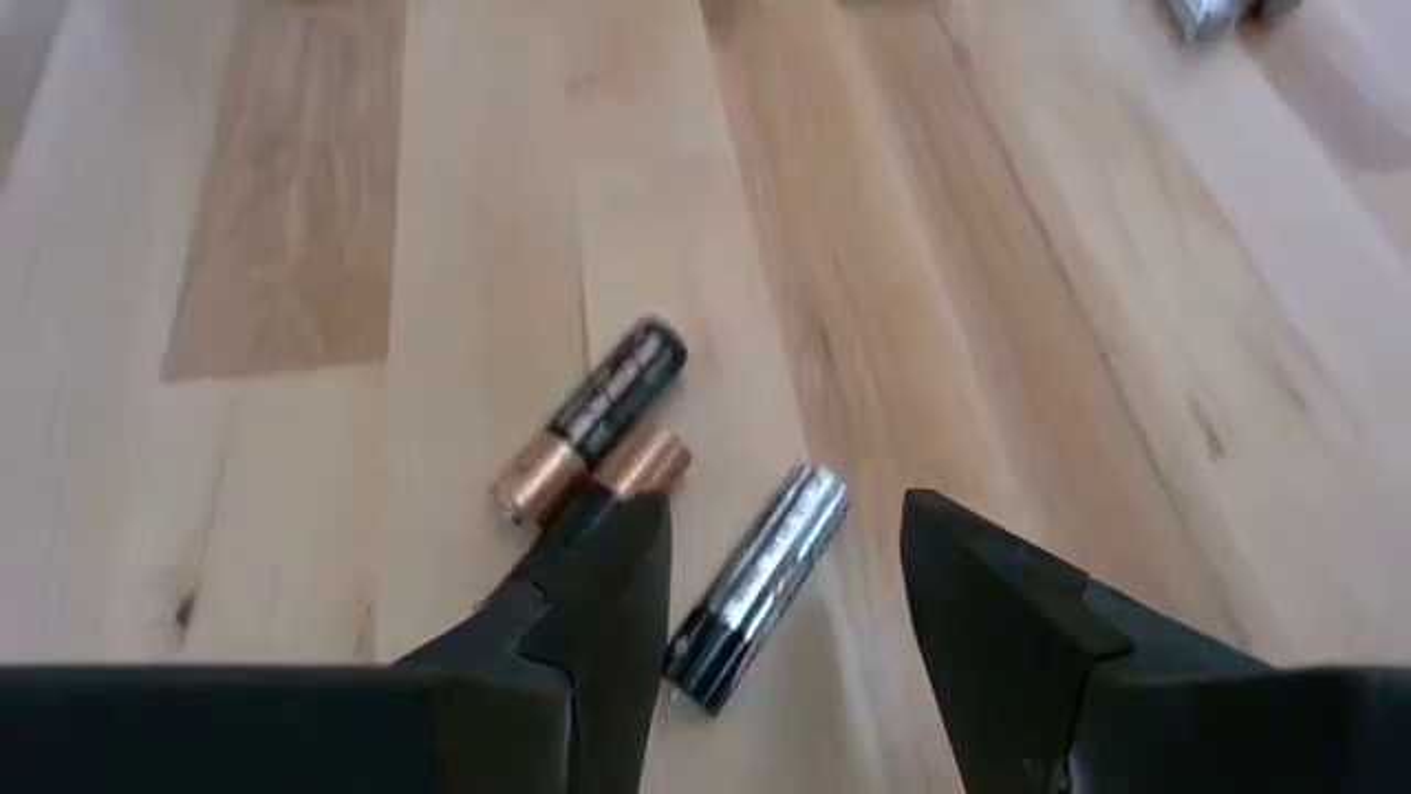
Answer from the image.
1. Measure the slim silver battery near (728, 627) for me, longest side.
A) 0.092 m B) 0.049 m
B)
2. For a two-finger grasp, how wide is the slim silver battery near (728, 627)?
0.013 m
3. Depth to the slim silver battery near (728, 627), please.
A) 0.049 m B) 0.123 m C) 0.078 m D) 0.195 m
B)
